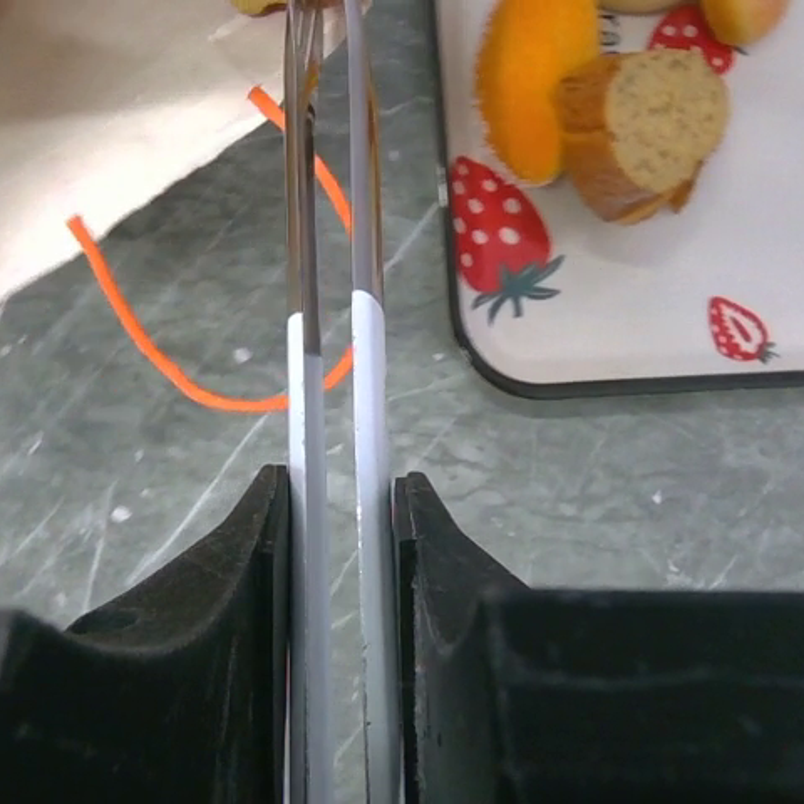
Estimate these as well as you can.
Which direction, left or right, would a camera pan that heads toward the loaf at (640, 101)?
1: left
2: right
2: right
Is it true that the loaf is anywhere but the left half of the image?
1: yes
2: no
1: yes
